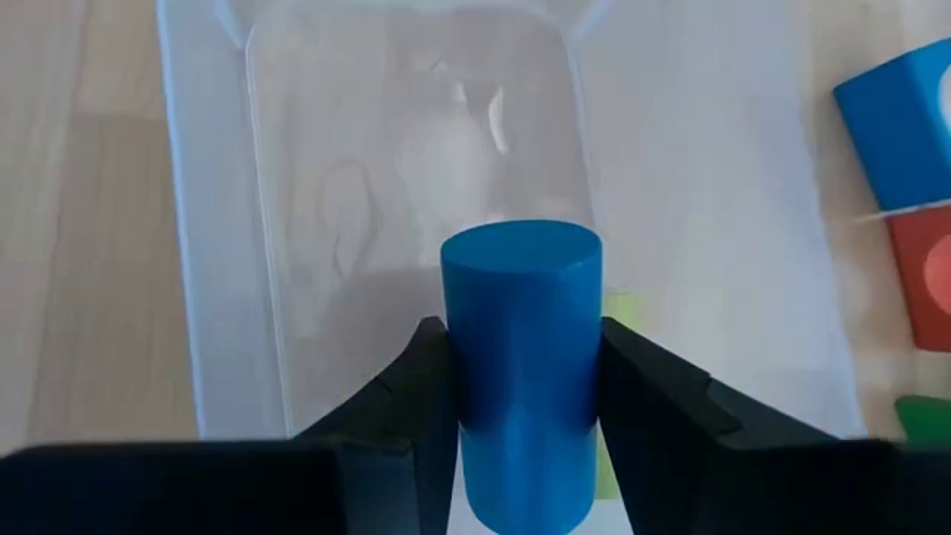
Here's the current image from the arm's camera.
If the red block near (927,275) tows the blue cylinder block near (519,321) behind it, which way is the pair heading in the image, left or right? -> Right.
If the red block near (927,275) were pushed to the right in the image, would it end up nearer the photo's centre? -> No.
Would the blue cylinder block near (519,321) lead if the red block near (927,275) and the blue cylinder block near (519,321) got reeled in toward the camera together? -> Yes.
